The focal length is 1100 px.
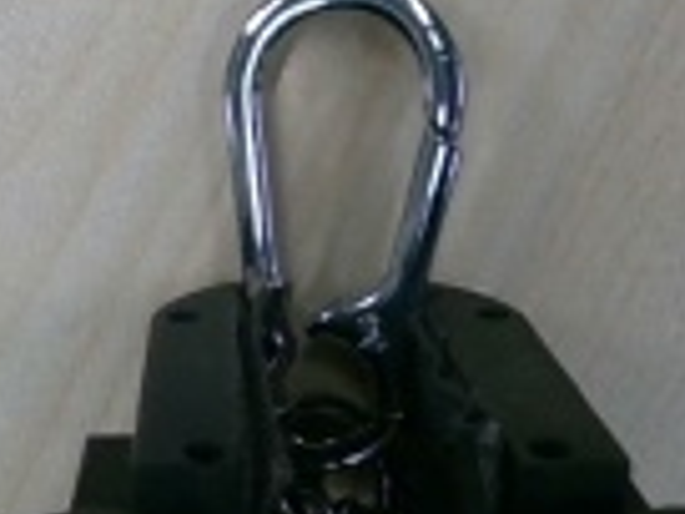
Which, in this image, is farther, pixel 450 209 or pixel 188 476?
pixel 450 209

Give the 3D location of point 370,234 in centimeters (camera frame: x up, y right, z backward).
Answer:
(0.2, 0.2, -10.7)

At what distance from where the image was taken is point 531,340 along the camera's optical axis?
85 mm

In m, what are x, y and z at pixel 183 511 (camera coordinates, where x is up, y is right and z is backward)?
(-0.016, -0.010, -0.068)

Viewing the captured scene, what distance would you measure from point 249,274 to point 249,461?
0.114 ft

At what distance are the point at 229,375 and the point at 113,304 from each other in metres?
0.03

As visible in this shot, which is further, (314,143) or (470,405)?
(314,143)

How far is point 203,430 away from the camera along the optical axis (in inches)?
2.83

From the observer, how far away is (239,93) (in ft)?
0.34

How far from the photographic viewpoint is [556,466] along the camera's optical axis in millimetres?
69

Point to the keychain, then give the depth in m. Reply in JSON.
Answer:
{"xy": [345, 451], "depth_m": 0.089}

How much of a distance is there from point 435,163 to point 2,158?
1.63 inches

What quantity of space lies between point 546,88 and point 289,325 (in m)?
0.03

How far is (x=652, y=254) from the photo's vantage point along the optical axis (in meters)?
0.11

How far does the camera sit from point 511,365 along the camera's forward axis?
0.263 ft

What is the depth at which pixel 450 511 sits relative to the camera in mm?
77

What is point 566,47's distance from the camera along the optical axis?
0.11 metres
